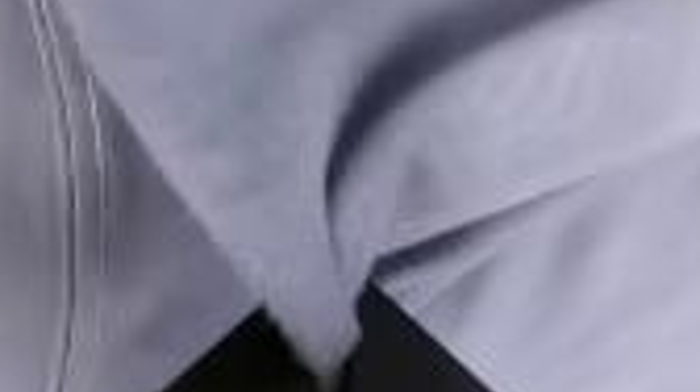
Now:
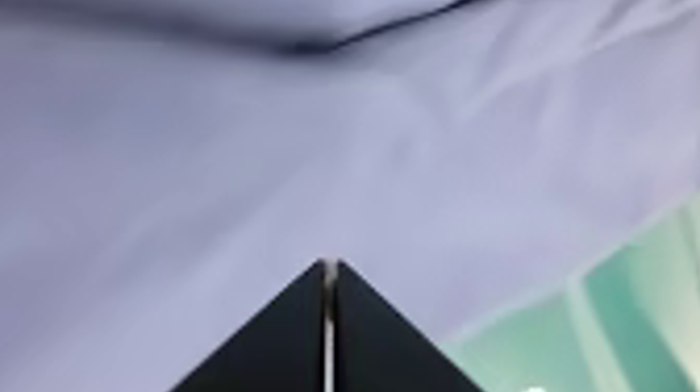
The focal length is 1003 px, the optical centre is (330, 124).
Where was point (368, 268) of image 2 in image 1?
out of view
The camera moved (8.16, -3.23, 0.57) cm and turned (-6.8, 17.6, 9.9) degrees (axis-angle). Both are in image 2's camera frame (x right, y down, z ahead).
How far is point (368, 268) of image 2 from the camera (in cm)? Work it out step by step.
Same point in image 1: out of view, so can't triangulate
Estimated depth ~ 33.3 cm
